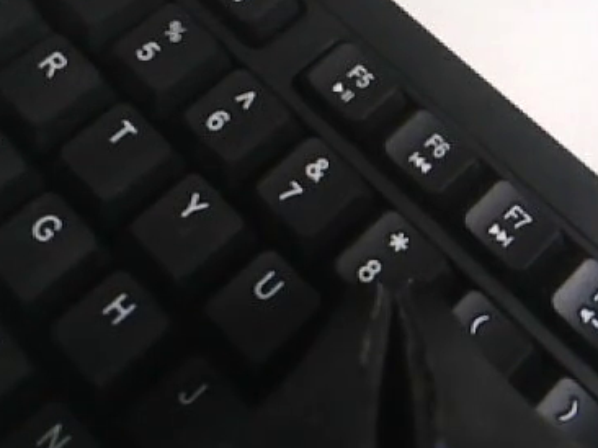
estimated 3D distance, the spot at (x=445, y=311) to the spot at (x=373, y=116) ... 4.6 centimeters
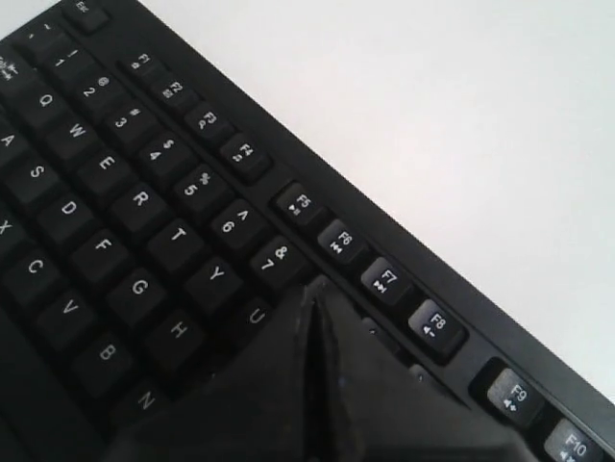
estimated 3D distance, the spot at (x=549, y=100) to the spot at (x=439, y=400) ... 18.7 centimeters
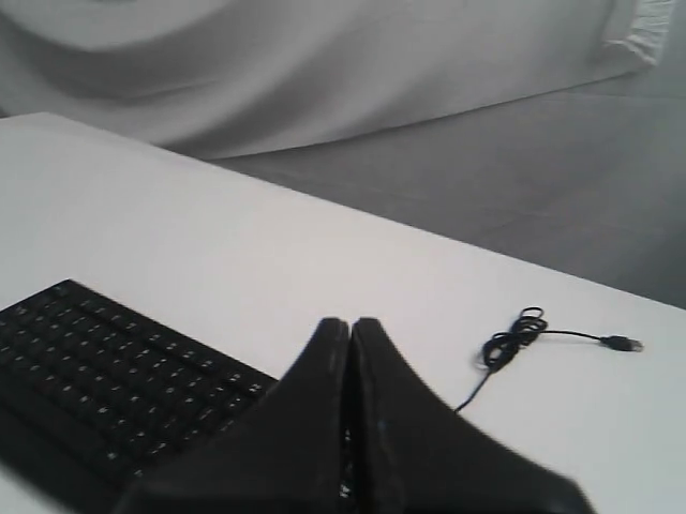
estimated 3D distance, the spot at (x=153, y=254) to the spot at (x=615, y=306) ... 52.5 centimeters
